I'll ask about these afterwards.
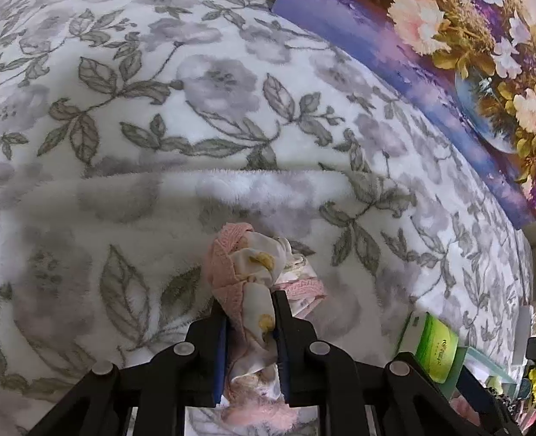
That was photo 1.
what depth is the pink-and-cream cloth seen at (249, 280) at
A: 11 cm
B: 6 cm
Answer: A
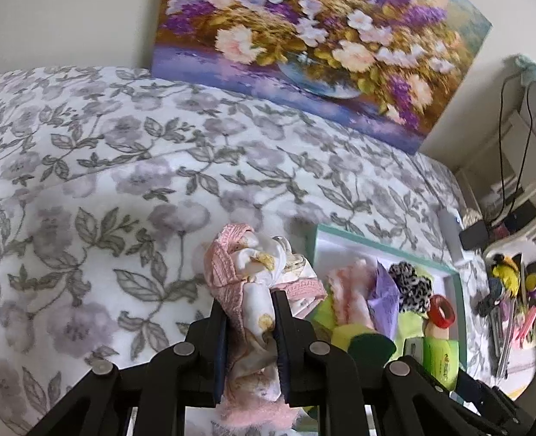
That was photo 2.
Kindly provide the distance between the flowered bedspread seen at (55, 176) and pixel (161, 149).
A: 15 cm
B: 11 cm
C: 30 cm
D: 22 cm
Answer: A
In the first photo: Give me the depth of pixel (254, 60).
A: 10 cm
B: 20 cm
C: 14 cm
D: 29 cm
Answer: B
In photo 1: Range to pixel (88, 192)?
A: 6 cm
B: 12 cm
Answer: B
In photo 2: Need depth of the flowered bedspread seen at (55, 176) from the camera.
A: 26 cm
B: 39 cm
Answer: A
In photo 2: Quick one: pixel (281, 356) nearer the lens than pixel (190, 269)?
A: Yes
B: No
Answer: A
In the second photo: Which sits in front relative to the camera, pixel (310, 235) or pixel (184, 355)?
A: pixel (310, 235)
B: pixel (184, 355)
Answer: B
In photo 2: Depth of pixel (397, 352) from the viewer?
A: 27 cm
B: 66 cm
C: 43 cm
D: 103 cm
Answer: A
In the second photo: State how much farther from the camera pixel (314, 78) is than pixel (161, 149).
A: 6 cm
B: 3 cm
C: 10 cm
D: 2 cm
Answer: C
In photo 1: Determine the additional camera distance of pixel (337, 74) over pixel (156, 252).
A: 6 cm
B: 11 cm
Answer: B
